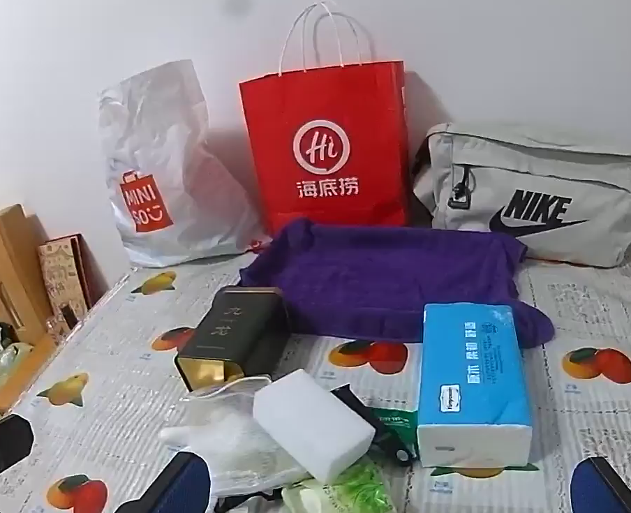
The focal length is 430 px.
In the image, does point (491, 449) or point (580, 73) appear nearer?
point (491, 449)

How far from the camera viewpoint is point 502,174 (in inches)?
21.58

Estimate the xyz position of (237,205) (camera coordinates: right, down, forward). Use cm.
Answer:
(-12.7, -8.5, 69.4)

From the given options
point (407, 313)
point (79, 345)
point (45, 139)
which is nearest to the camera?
point (407, 313)

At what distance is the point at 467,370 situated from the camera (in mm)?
318

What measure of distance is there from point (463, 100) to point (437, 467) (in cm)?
57.9

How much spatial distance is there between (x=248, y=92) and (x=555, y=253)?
0.507m

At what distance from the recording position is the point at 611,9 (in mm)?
508

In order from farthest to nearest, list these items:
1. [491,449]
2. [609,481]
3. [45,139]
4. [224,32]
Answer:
[45,139] > [224,32] > [491,449] > [609,481]

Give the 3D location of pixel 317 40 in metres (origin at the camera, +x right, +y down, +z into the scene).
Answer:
(-0.010, -0.368, 0.667)

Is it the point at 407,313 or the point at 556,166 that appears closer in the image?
the point at 407,313

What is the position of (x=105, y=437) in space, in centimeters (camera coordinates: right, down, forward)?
(-23.4, 17.8, 39.3)

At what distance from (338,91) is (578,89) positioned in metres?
0.402

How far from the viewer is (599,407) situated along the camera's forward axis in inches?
12.43

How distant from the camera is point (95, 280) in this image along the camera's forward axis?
102.2cm

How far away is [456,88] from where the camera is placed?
652mm

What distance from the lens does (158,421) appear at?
0.403 meters

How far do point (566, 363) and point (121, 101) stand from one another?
2.174 feet

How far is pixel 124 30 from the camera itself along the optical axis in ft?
2.350

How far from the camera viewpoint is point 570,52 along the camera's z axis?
1.863 feet

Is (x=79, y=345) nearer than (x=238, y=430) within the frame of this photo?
No

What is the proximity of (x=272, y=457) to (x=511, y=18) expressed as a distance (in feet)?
2.292

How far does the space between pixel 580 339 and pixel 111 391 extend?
547 mm
